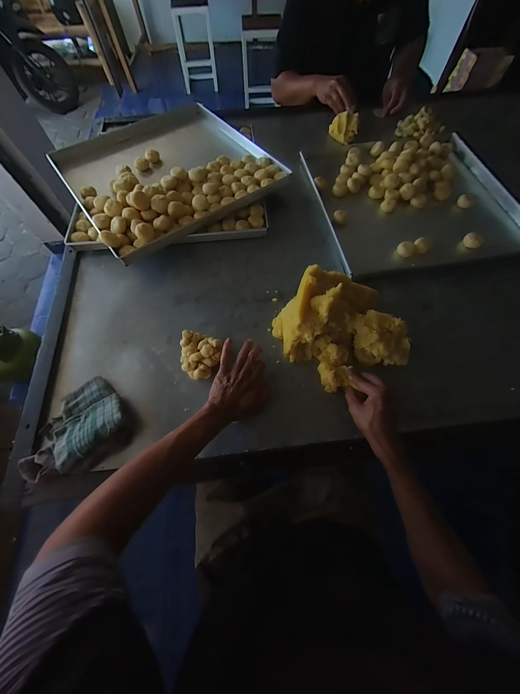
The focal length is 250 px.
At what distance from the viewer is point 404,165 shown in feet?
2.33

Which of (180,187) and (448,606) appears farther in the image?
(180,187)

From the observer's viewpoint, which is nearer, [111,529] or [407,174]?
[111,529]

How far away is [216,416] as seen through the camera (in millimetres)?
418

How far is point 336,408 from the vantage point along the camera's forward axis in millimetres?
487

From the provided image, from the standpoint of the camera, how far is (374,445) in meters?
0.40

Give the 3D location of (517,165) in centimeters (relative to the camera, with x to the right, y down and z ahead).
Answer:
(93.4, -65.7, 91.8)

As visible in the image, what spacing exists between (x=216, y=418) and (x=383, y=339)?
0.33m

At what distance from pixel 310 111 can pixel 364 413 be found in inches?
48.10

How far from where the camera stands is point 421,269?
584 mm

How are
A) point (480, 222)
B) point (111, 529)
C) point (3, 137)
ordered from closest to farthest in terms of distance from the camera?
point (111, 529) → point (480, 222) → point (3, 137)

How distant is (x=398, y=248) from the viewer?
24.66 inches

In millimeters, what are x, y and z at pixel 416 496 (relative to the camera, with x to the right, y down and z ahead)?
(224, 213, 362)

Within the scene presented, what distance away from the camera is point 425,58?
1.72 meters

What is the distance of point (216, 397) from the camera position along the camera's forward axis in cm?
45.2

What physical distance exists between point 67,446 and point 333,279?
56.1 centimetres

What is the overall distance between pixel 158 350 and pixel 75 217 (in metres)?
0.46

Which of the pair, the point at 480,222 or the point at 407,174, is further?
the point at 480,222

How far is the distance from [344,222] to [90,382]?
2.285 ft

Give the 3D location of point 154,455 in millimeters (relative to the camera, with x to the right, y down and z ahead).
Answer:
(-141, 144, 338)

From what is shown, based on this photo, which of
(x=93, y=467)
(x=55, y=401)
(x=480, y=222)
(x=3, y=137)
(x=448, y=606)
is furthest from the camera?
(x=3, y=137)

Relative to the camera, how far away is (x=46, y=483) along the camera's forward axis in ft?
1.43

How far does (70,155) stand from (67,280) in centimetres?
43.6
